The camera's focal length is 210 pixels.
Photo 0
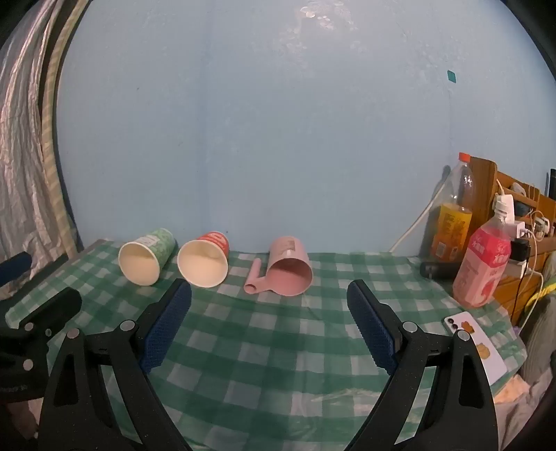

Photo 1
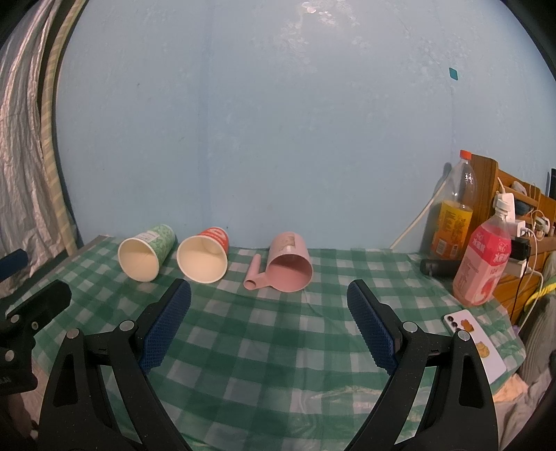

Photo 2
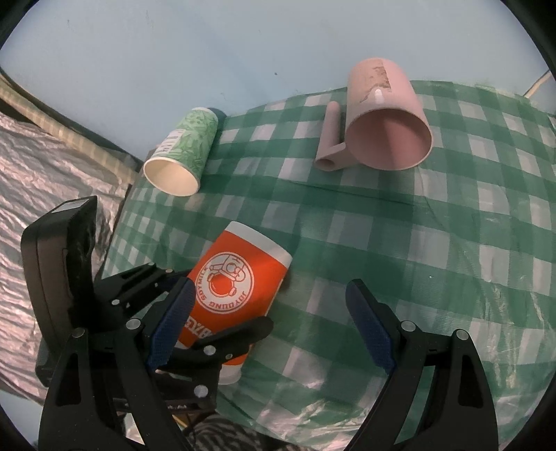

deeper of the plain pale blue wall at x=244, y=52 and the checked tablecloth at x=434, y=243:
the plain pale blue wall
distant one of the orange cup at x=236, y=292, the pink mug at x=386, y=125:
the pink mug
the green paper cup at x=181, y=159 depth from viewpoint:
0.24 meters
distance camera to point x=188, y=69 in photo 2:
0.24 meters
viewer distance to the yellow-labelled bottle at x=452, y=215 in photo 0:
0.33 meters
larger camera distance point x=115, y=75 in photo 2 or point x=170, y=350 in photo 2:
point x=115, y=75 in photo 2
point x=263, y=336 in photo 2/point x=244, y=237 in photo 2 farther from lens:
point x=244, y=237 in photo 2
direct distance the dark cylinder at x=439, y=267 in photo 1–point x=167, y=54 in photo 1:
0.73 meters
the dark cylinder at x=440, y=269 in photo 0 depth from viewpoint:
0.33 meters
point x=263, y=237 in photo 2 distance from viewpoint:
0.15 meters
